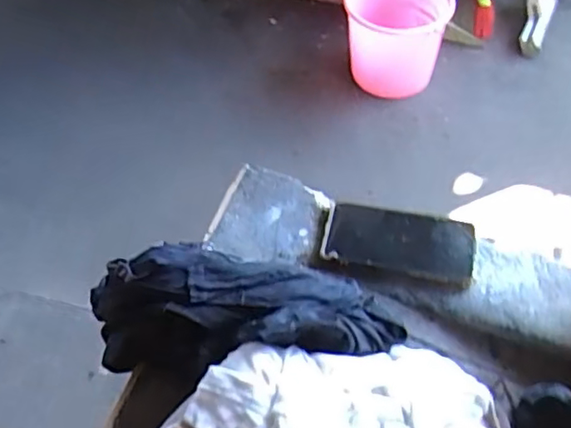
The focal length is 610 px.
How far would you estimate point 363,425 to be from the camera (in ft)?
1.39

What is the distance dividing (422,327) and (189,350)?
22.9cm

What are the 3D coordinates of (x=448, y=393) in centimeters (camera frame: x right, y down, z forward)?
(12.1, 13.3, 45.3)

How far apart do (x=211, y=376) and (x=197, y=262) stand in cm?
10.0

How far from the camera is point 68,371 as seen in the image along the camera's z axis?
4.361 feet

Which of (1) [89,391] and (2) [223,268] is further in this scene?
(1) [89,391]

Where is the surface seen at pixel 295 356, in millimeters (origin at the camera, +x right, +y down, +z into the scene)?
(8, 106, 456)

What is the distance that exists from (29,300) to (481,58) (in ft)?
4.81

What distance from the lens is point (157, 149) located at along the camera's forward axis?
6.507ft

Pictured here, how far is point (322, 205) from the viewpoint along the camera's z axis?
2.143 ft

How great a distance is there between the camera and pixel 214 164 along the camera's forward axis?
190.0cm

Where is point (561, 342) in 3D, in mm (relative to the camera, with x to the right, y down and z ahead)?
(255, 119, 560)

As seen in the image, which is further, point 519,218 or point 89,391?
point 519,218

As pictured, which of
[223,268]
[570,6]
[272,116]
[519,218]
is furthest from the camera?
[570,6]

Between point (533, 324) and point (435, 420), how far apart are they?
0.591 feet

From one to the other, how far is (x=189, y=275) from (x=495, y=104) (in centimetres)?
152.1

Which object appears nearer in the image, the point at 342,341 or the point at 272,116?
the point at 342,341

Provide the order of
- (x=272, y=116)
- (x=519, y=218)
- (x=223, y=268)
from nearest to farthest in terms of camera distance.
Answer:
(x=223, y=268) < (x=519, y=218) < (x=272, y=116)

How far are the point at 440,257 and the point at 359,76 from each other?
1.36 meters

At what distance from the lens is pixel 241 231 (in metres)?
0.62

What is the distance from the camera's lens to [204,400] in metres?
0.45

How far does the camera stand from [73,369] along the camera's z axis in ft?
4.37

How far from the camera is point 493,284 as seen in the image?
58.9cm
